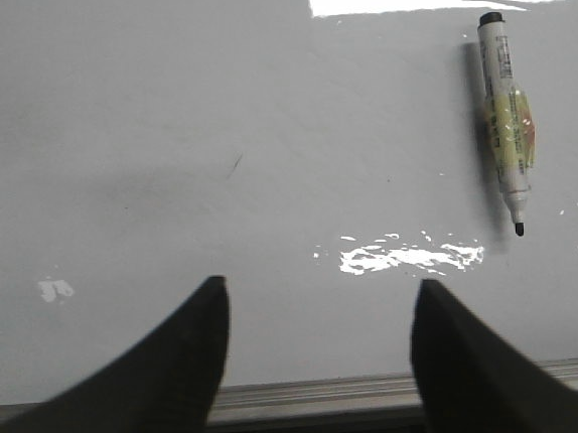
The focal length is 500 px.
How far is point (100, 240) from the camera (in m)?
0.285
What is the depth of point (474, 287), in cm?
29.4
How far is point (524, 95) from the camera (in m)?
0.293
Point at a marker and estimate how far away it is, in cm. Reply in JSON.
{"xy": [511, 128], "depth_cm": 28.0}
